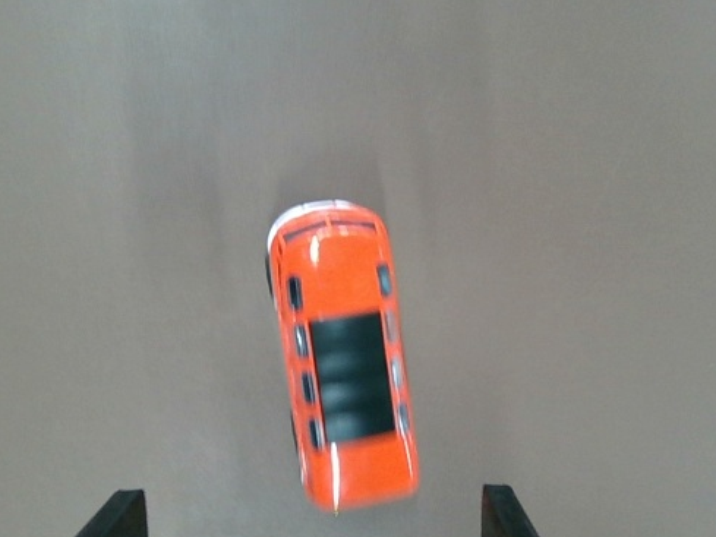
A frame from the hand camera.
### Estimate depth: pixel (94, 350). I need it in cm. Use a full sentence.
The depth of pixel (94, 350) is 24.9 cm.

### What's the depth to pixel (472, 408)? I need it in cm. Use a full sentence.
The camera sees pixel (472, 408) at a depth of 27.6 cm.

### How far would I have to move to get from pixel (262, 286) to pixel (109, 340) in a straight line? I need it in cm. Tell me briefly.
Straight-line distance, pixel (262, 286) to pixel (109, 340): 7.2 cm.

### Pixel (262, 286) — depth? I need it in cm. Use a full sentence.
In this image, the depth of pixel (262, 286) is roughly 25.9 cm.

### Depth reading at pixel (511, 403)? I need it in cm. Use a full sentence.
The photo places pixel (511, 403) at a depth of 27.9 cm.

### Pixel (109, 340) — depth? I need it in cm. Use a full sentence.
Measured from the camera, pixel (109, 340) is 24.9 cm away.

